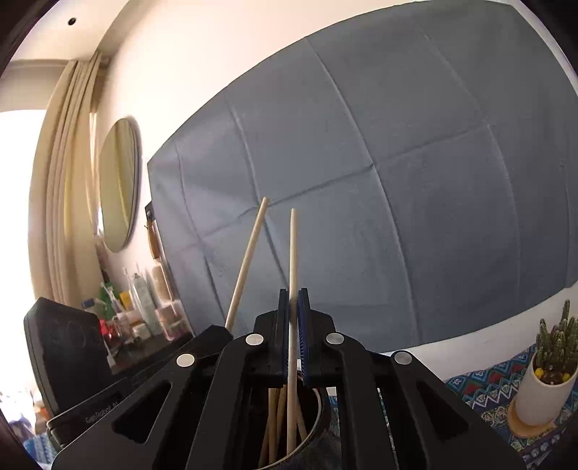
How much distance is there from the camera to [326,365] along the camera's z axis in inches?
2.71

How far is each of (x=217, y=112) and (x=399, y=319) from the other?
1.785 ft

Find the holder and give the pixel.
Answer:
(318,416)

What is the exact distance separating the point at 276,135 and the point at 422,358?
0.470 meters

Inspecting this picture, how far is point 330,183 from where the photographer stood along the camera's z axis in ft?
1.091

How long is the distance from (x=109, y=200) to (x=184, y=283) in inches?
25.72

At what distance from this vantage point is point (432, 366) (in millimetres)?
283

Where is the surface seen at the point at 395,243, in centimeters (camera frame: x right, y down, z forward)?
(15.7, 0.4, 29.9)

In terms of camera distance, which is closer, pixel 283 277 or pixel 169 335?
pixel 283 277

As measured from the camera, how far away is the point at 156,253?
1.923 ft

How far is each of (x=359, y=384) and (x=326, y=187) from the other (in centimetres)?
31.1

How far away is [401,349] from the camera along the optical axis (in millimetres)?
315

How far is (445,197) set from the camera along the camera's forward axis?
0.830ft

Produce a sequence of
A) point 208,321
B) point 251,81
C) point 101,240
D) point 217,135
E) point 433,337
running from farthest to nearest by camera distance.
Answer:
1. point 101,240
2. point 208,321
3. point 217,135
4. point 251,81
5. point 433,337

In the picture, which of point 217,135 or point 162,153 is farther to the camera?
point 162,153

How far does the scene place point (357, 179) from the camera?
1.022 ft

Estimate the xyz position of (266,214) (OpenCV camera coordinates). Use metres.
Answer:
(-0.039, -0.046, 0.394)

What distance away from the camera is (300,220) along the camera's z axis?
0.366 meters
